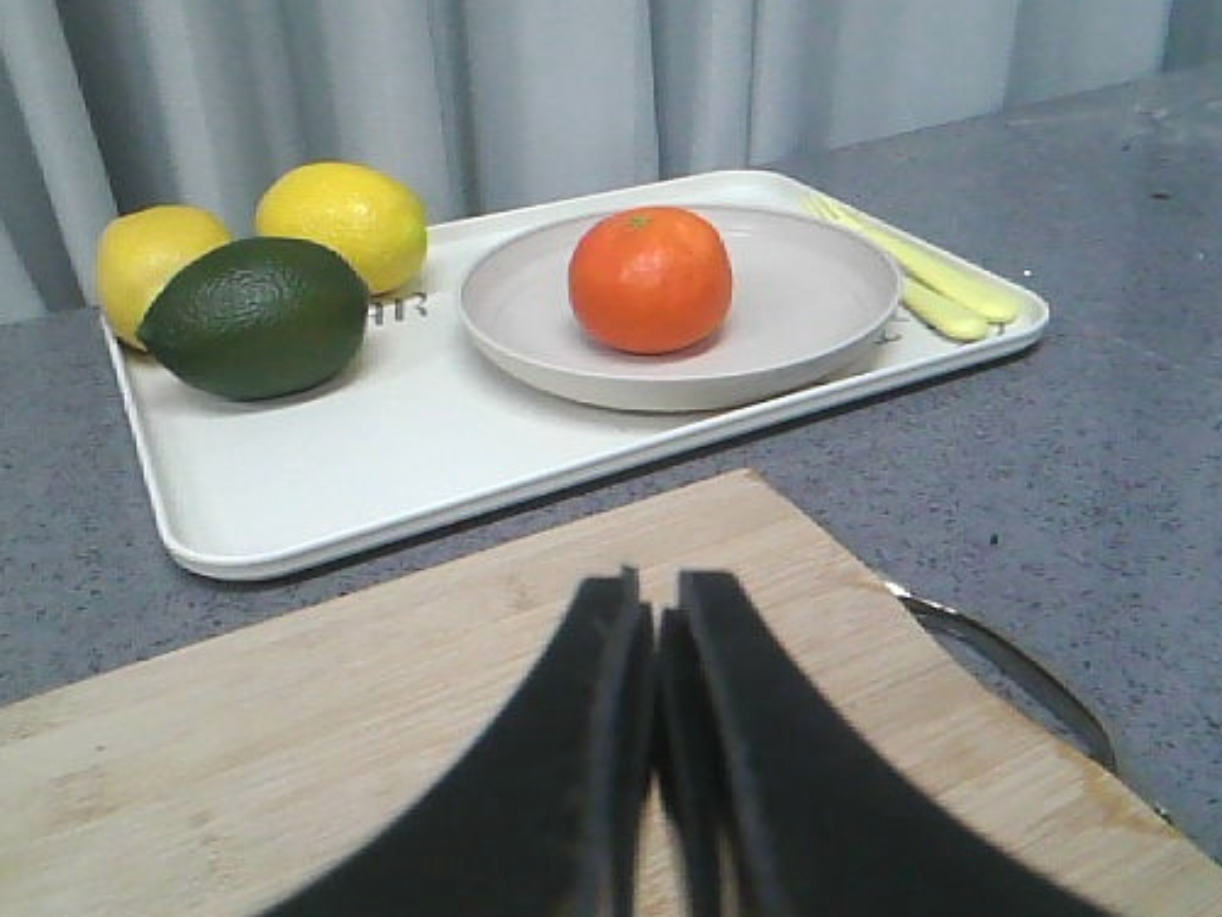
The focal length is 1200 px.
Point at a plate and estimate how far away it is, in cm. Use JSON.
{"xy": [813, 303], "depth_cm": 56.1}
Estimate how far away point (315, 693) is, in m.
0.318
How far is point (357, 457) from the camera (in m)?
0.445
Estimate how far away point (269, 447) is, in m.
0.451
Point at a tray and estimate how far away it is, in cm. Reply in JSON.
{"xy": [423, 440], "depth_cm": 45.5}
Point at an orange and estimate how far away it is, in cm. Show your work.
Pixel: (650, 281)
Edges: (569, 280), (730, 280)
Size in pixels = 730 - 569 = 161 px
Actual size: about 6.7 cm
Distance = focal length * actual size / size in pixels = 1200 * 6.7 / 161 = 49.9 cm
